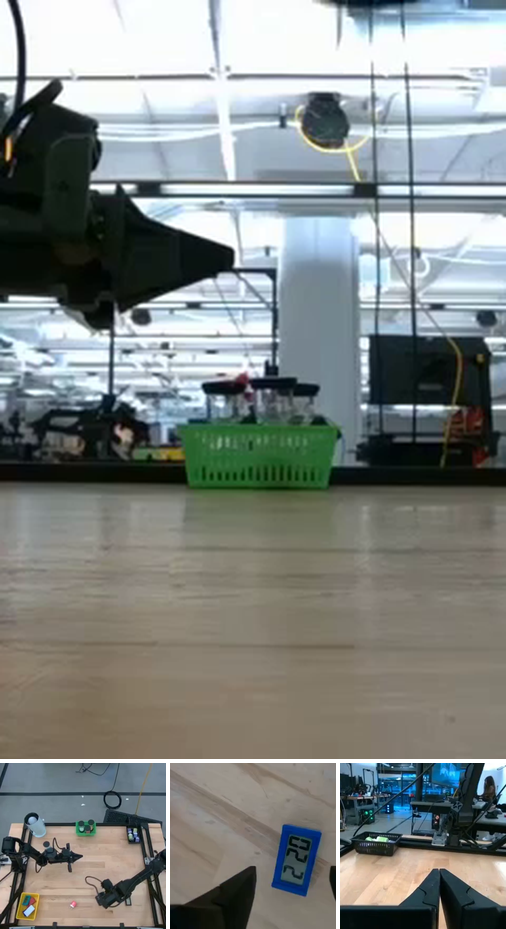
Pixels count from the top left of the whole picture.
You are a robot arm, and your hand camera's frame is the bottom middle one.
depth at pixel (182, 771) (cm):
19.6
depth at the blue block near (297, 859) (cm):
14.2
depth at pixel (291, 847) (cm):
14.1
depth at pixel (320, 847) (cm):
14.7
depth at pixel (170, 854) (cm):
22.3
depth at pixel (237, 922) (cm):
7.5
